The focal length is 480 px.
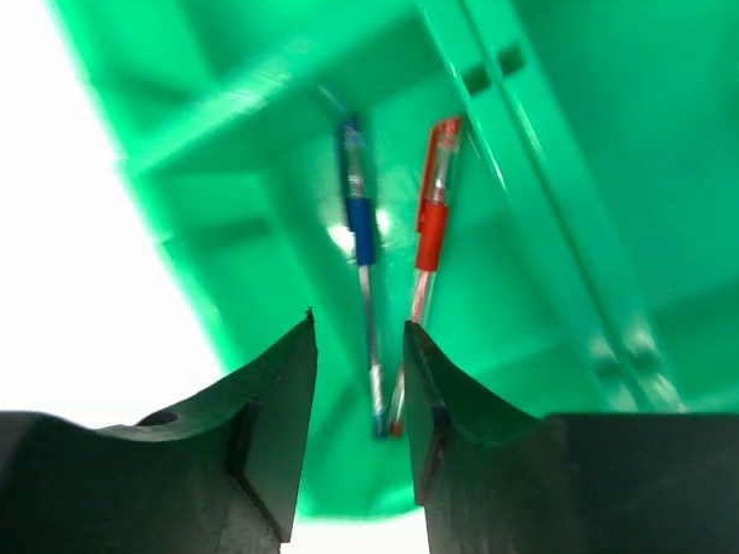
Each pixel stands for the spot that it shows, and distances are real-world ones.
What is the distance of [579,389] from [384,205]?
11.2 cm

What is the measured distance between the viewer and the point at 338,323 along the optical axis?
0.755 feet

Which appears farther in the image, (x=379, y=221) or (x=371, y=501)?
(x=379, y=221)

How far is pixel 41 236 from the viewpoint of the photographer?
273mm

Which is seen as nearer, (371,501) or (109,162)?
(371,501)

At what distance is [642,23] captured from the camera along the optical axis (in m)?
0.179

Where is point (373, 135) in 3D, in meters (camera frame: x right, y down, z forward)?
(0.002, -0.063, 0.210)

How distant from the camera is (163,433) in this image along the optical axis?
0.214 feet

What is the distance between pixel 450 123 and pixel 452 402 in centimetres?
14.5

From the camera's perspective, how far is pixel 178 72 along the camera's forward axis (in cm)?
20.5

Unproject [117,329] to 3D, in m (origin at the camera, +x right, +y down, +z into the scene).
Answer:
(-0.142, 0.030, 0.270)

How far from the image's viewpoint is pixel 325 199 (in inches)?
8.74

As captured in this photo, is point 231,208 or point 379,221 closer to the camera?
point 231,208

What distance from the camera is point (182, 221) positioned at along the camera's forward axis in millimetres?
163

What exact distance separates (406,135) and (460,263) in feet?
0.199

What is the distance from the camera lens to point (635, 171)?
0.621 feet

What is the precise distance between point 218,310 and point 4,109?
21.4 cm
